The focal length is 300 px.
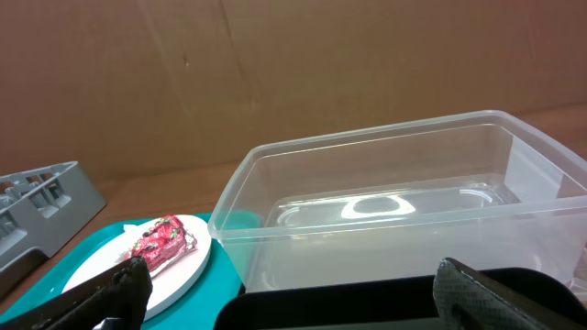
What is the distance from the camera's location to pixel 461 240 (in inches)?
8.83

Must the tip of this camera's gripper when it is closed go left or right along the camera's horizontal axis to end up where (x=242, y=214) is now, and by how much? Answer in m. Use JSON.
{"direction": "left", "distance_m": 0.055}

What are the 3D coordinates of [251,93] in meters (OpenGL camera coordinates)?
(-0.077, 0.137, -0.586)

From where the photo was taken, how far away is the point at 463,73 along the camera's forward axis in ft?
1.736

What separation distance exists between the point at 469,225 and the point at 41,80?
80.0cm

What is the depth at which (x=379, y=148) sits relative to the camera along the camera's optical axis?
0.387m

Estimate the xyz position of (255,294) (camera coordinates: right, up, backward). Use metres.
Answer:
(-0.031, -0.116, -0.263)

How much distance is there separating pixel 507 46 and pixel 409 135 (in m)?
0.305

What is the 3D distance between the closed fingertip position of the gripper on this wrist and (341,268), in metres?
0.173

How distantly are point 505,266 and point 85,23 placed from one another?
2.389 feet

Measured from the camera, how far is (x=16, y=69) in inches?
24.18

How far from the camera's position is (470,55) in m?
0.514

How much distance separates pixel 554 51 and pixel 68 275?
0.846m

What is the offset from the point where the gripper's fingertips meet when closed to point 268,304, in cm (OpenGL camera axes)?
(-2.0, -9.1, -16.8)

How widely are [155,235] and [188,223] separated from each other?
62mm

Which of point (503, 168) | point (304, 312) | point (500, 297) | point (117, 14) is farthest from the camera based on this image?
point (117, 14)

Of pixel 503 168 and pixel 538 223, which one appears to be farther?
pixel 503 168

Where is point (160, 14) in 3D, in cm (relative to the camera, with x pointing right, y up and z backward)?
(-23.6, 27.0, -53.2)

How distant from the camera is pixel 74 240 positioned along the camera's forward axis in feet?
1.688

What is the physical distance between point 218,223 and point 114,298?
8.25 inches

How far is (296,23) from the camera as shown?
51.7 centimetres

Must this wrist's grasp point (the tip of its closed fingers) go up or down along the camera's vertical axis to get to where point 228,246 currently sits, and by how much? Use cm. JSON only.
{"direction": "down", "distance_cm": 3.8}

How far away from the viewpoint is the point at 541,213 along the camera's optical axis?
0.202 m

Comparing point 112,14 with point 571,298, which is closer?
point 571,298

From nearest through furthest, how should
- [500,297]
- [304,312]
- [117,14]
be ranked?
1. [500,297]
2. [304,312]
3. [117,14]

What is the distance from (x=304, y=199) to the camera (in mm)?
438

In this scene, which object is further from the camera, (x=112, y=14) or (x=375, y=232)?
(x=112, y=14)
